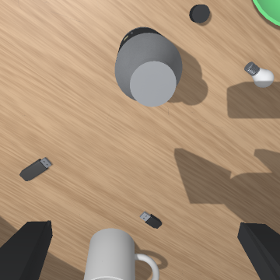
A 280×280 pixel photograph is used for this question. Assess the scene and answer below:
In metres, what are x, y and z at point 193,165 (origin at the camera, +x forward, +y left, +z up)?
(0.385, -0.074, -0.037)

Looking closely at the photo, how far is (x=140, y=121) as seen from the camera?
352 millimetres

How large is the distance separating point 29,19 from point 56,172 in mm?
203

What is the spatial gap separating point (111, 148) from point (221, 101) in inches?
6.12

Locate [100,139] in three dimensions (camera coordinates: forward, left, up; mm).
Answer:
(361, 54, 0)

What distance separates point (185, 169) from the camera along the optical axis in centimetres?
38.7

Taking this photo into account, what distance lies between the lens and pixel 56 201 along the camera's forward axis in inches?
15.93

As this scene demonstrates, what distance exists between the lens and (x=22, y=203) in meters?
0.404

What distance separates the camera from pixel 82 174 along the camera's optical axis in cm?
38.5

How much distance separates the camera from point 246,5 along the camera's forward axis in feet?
0.982

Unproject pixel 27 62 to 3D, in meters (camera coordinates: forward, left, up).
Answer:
(0.313, 0.136, 0.094)

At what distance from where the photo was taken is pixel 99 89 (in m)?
0.332

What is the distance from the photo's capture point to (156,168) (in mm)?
384

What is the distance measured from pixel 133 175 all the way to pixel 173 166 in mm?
59

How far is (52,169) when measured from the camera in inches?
14.95

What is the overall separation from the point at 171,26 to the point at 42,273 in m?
0.460
